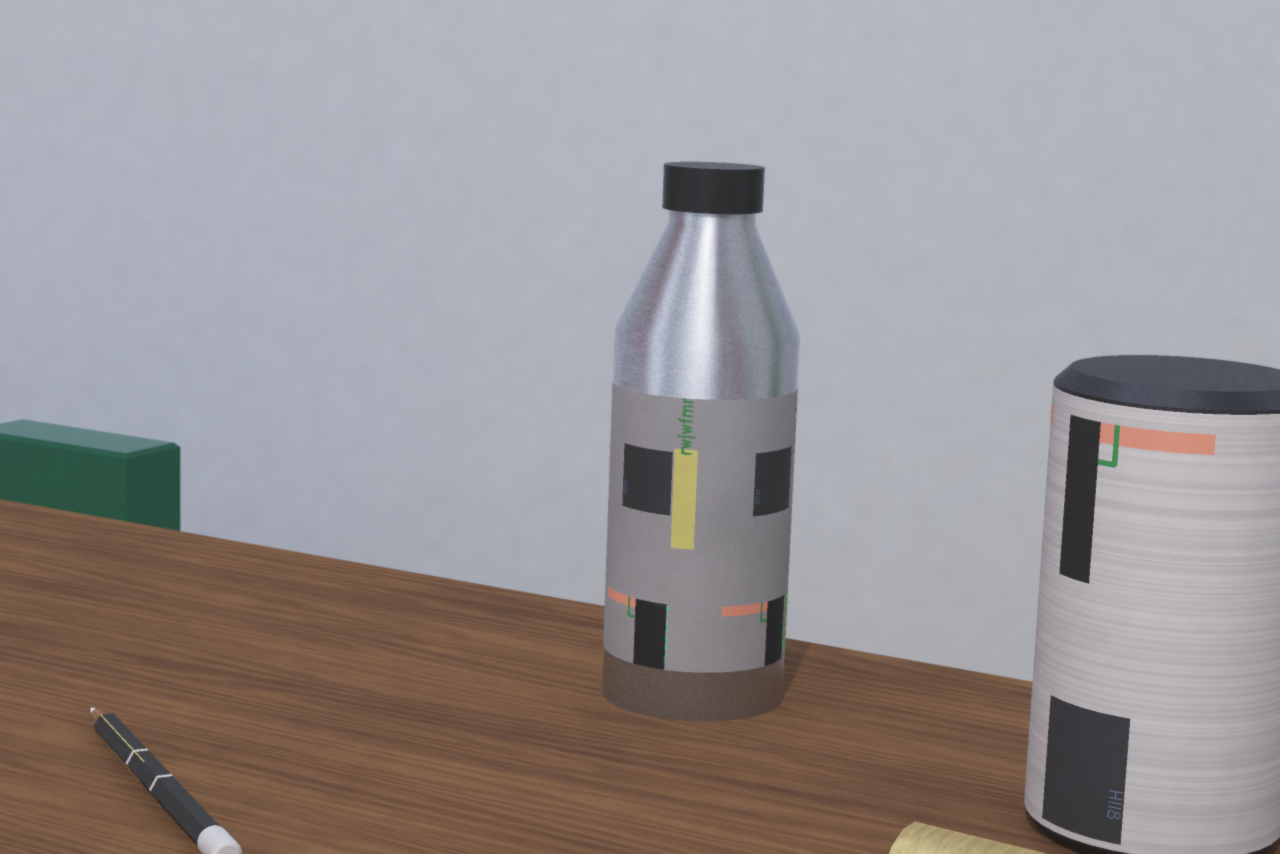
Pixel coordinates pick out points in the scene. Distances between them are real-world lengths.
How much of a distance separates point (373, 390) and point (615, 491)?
2557 mm

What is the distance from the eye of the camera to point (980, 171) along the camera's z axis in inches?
123.07

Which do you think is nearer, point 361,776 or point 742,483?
point 361,776

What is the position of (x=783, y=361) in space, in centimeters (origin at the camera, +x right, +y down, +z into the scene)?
(4.2, -1.9, 68.5)

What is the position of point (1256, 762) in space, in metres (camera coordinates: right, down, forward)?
(0.153, 0.083, 0.582)

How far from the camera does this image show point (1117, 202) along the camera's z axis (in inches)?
122.93

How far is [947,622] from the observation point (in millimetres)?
3238

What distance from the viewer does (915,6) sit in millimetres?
3093

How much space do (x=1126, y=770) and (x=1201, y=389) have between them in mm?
97

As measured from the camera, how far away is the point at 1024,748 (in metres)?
0.679

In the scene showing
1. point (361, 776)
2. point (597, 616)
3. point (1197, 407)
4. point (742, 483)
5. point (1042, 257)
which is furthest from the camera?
point (1042, 257)

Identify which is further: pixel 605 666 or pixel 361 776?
pixel 605 666

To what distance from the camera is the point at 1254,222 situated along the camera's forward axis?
311.6 cm

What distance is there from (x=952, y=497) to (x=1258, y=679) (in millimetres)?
2645

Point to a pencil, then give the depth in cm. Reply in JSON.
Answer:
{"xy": [163, 786], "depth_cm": 60.0}

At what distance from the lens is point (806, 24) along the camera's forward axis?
3106 mm

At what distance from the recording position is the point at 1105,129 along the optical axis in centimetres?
310.6

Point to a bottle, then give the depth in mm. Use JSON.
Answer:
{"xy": [701, 462], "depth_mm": 679}

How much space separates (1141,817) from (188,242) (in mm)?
2754
